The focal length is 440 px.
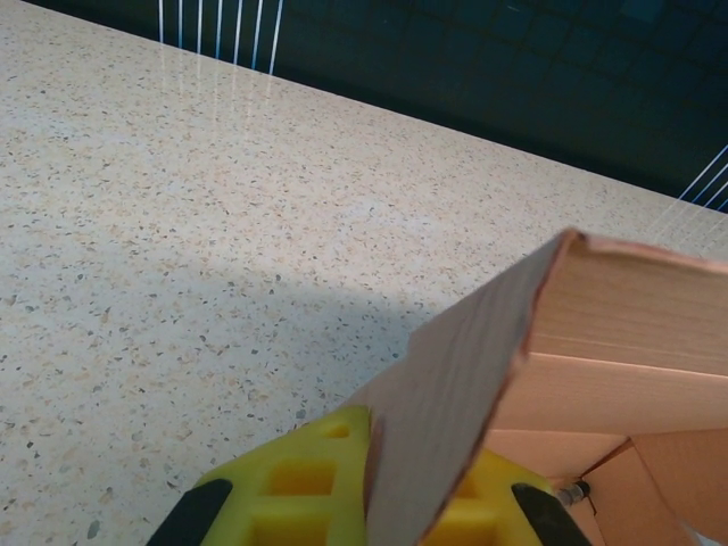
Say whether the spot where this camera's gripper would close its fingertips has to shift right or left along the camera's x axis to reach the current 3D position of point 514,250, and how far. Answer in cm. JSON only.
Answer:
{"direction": "right", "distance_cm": 11.5}

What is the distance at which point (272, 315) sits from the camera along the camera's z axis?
0.236 meters

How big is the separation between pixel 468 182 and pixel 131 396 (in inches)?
12.39

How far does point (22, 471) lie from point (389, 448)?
16.2 centimetres

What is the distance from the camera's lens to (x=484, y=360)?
0.171 feet

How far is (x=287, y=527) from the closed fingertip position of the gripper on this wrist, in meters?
0.037

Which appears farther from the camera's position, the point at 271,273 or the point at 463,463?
the point at 271,273

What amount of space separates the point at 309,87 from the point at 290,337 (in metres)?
0.308

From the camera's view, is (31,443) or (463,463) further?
(31,443)

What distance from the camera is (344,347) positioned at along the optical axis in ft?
0.768

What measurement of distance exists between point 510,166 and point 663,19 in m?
0.190

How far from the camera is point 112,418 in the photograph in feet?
0.585

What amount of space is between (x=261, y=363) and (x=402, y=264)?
11.9cm

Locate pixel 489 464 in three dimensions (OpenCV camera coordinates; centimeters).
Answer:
(1.9, 2.9, 6.7)

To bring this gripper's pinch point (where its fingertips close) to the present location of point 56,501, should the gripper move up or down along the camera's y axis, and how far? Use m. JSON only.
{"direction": "down", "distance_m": 0.046}

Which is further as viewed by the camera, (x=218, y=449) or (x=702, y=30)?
(x=702, y=30)

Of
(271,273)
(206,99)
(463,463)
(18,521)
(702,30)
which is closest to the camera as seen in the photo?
(463,463)

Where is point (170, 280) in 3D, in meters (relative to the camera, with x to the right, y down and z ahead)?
(-0.102, 0.004, 0.233)

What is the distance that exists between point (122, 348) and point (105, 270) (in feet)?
0.165

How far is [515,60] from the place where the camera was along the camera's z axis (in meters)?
0.442

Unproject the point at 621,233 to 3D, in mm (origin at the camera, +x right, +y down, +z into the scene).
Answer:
(241, -36, 411)

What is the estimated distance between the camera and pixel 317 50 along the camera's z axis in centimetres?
44.5

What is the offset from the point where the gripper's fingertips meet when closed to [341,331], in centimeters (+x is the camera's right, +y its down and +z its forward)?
(-1.3, -0.2, 14.9)

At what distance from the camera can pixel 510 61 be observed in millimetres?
443

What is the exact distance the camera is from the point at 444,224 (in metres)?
0.340

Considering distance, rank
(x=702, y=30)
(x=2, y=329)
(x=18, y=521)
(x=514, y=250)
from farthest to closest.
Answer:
1. (x=702, y=30)
2. (x=514, y=250)
3. (x=2, y=329)
4. (x=18, y=521)

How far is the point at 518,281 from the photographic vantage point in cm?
5.3
